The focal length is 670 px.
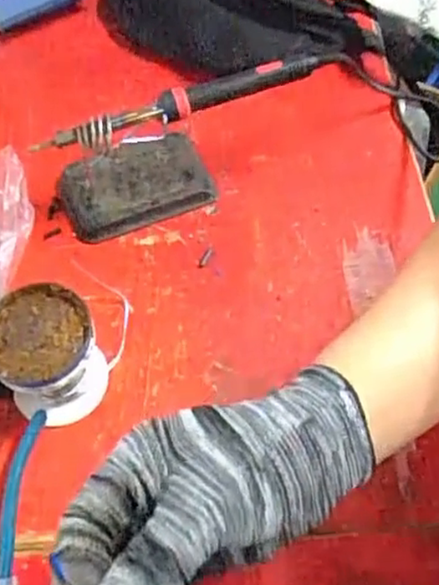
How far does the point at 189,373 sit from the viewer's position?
1.591 ft

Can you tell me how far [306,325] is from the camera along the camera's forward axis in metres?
0.501

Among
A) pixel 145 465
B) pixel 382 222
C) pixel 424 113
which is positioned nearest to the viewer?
pixel 145 465

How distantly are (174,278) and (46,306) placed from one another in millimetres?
117

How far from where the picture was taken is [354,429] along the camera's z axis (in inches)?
11.21

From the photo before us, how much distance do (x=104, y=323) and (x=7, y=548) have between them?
16.2 cm

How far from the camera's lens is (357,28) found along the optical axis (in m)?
0.628

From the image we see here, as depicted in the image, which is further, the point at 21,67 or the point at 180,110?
the point at 21,67

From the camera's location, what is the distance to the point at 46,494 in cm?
44.4

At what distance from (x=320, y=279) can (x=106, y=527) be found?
0.298 metres

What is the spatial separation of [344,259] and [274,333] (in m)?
0.083

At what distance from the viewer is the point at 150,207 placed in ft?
1.771

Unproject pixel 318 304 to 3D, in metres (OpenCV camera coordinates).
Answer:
(0.074, 0.007, 0.508)

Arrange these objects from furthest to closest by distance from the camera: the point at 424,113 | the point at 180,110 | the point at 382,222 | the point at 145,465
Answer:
the point at 424,113
the point at 382,222
the point at 180,110
the point at 145,465

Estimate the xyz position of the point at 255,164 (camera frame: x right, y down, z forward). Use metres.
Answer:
(0.031, -0.113, 0.575)

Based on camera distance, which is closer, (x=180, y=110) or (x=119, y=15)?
(x=180, y=110)

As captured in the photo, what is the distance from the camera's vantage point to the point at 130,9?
0.624 m

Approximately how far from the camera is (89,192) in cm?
53.8

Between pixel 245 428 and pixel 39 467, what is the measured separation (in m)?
0.226

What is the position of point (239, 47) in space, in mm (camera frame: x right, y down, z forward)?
(19, -231, 602)

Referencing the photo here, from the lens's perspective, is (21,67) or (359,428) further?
(21,67)

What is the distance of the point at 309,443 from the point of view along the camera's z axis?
273 mm

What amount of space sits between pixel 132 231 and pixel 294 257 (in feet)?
0.433
